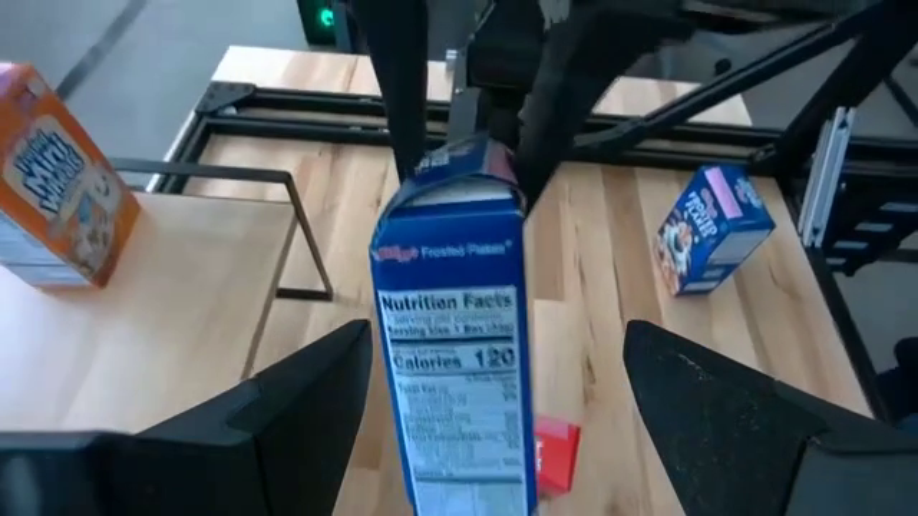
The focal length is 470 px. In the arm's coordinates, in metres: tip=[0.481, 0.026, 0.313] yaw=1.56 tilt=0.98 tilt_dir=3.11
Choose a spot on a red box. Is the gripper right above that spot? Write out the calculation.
Red box: pixel (555, 432)
Going straight down, the gripper lands at: (498, 376)
Gap right in the picture ≈ 0.052 m
Gap up in the picture ≈ 0.035 m, ignoring height (the point only appears below the landing spot because of the viewpoint)
Picture right, in the arm's axes = (cos(yaw), sin(yaw)) = (cos(1.56), sin(1.56)) = (0.011, 1.000)
Picture up, in the arm's axes = (-sin(yaw), cos(yaw)) = (-1.000, 0.011)
Move = gap right · picture right + gap up · picture up = 0.052 · (0.011, 1.000) + 0.035 · (-1.000, 0.011) = (-0.034, 0.052) m
Goal = tip + move = (0.481, 0.026) + (-0.034, 0.052) = (0.447, 0.078) m
Distance to move = √((-0.034)² + 0.052²) = 0.062 m
Lined up (within 0.02 m)? 0.062 ≥ 0.02, so no
